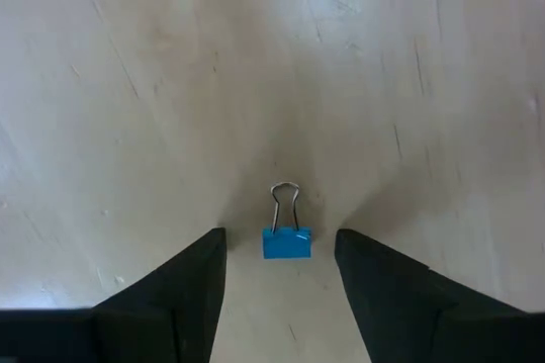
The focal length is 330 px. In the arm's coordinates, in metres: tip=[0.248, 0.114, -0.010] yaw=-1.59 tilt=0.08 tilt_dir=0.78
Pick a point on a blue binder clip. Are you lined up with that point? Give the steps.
Blue binder clip: pixel (287, 241)
Spot straight below the gripper: (283, 242)
Gap right in the image ≈ 0.001 m
Gap up in the image ≈ 0.002 m
Image right, in the arm's axes = (cos(yaw), sin(yaw)) = (cos(-1.59), sin(-1.59)) = (-0.019, -1.000)
Image up, in the arm's axes = (-sin(yaw), cos(yaw)) = (1.000, -0.019)
Move = gap right × image right + gap up × image up = 0.001 × (-0.019, -1.000) + 0.002 × (1.000, -0.019) = (0.002, -0.001) m
New position = tip + move = (0.248, 0.114) + (0.002, -0.001) = (0.250, 0.113) m
Length of the move = √(0.002² + (-0.001)²) = 0.002 m
Lined up (within 0.02 m)? 0.002 < 0.02, so yes
